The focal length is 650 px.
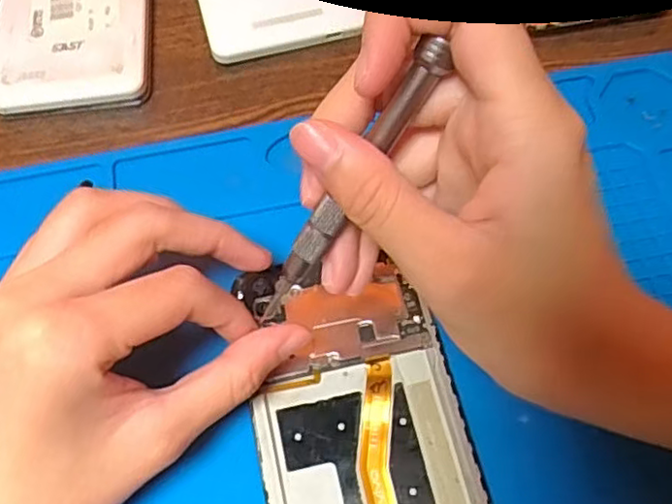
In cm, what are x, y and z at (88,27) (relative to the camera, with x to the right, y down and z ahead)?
(-11.4, -10.4, 29.9)

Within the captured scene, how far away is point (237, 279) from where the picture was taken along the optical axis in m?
0.249

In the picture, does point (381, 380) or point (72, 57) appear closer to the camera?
point (381, 380)

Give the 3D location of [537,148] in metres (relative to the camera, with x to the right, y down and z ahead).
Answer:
(0.047, -0.024, 0.153)

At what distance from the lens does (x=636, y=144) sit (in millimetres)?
274

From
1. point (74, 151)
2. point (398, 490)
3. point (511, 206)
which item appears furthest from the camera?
point (74, 151)

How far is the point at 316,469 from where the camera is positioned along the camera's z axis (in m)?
0.221

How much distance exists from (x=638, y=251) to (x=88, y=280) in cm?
20.1

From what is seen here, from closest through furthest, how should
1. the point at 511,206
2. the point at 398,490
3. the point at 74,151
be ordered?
the point at 511,206
the point at 398,490
the point at 74,151

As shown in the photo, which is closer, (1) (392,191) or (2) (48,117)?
(1) (392,191)

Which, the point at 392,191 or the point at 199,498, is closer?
the point at 392,191

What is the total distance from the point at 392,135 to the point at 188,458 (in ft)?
0.430

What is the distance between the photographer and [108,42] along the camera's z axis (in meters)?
0.295

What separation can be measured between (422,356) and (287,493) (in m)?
0.067

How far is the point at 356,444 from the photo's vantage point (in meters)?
0.224

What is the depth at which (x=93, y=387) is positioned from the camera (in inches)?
6.79

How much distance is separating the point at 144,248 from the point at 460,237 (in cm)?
9.4

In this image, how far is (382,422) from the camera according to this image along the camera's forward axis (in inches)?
8.94

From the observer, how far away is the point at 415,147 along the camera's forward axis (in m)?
0.191

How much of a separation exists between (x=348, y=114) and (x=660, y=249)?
0.478 ft

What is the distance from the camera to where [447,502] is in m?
0.216

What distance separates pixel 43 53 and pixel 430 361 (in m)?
0.219

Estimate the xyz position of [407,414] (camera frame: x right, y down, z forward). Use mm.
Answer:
(25, 57, 228)
